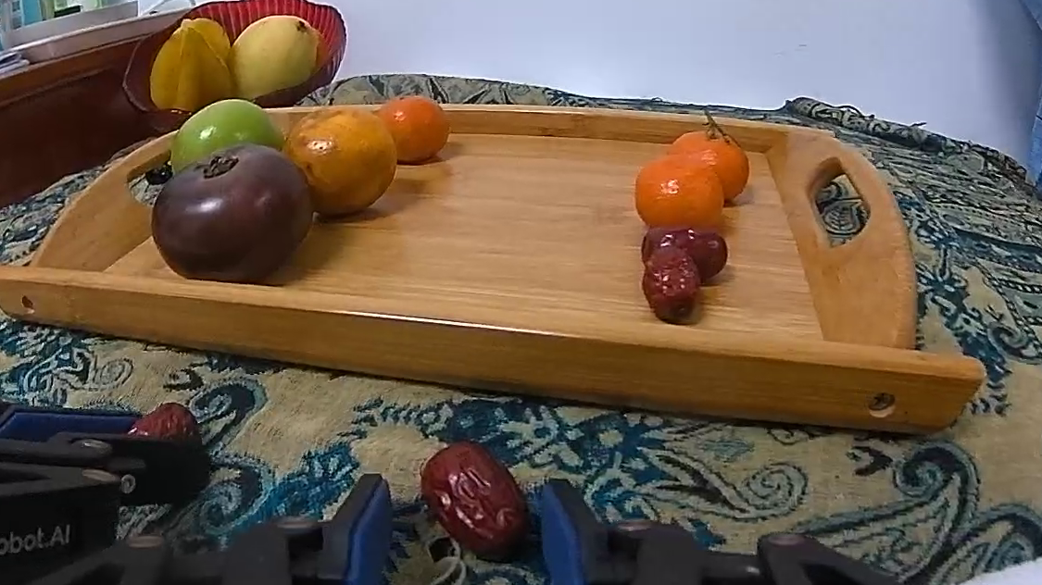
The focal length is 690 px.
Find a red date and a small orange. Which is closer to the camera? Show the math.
Red date: pixel (470, 493), depth ~ 16.1 cm
Small orange: pixel (414, 121), depth ~ 36.2 cm
Comparison: 16.1 < 36.2
Closer to the camera: red date
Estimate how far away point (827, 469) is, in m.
0.17
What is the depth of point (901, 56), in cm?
58.8
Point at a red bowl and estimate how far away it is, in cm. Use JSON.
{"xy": [332, 25], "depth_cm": 61.4}
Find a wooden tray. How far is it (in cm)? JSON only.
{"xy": [496, 267], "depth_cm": 26.1}
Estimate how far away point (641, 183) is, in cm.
27.0
